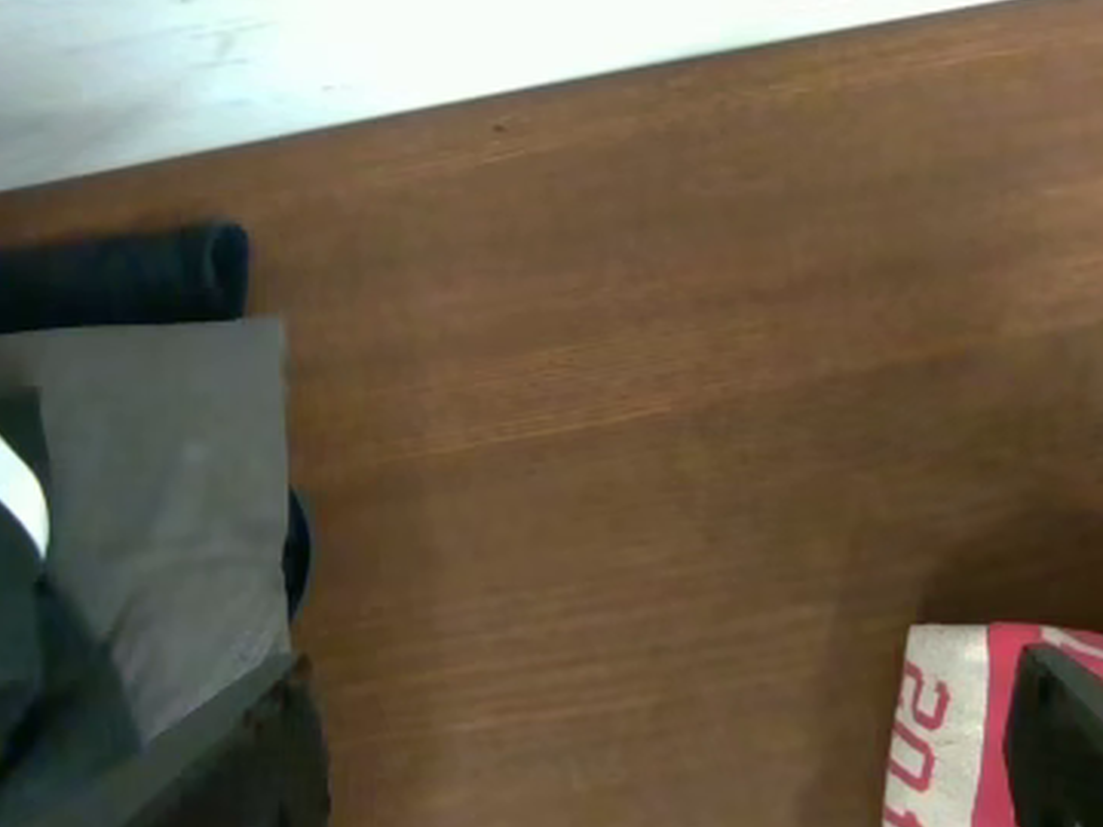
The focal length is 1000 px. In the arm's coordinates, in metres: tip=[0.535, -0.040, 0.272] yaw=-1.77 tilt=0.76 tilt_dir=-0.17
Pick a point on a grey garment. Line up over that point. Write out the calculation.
Grey garment: at (157, 393)
Spot straight below the gripper: (686, 670)
Gap right in the image ≈ -0.169 m
Gap up in the image ≈ 0.083 m
Image right, in the arm's axes = (cos(yaw), sin(yaw)) = (cos(-1.77), sin(-1.77)) = (-0.198, -0.980)
Image up, in the arm's axes = (-sin(yaw), cos(yaw)) = (0.980, -0.198)
Move = gap right * image right + gap up * image up = -0.169 * (-0.198, -0.980) + 0.083 * (0.980, -0.198) = (0.115, 0.149) m
Goal = tip + move = (0.535, -0.040) + (0.115, 0.149) = (0.650, 0.109) m
Length of the move = sqrt(0.115^2 + 0.149^2) = 0.188 m
Lined up before the move (within 0.02 m)? 0.188 >= 0.02, so no
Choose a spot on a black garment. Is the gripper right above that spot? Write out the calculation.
Black garment: at (142, 277)
Spot straight below the gripper: (686, 670)
Gap right in the image ≈ -0.213 m
Gap up in the image ≈ 0.145 m
Image right, in the arm's axes = (cos(yaw), sin(yaw)) = (cos(-1.77), sin(-1.77)) = (-0.198, -0.980)
Image up, in the arm's axes = (-sin(yaw), cos(yaw)) = (0.980, -0.198)
Move = gap right * image right + gap up * image up = -0.213 * (-0.198, -0.980) + 0.145 * (0.980, -0.198) = (0.184, 0.180) m
Goal = tip + move = (0.535, -0.040) + (0.184, 0.180) = (0.719, 0.140) m
Length of the move = sqrt(0.184^2 + 0.180^2) = 0.257 m
Lined up (within 0.02 m)? 0.257 >= 0.02, so no
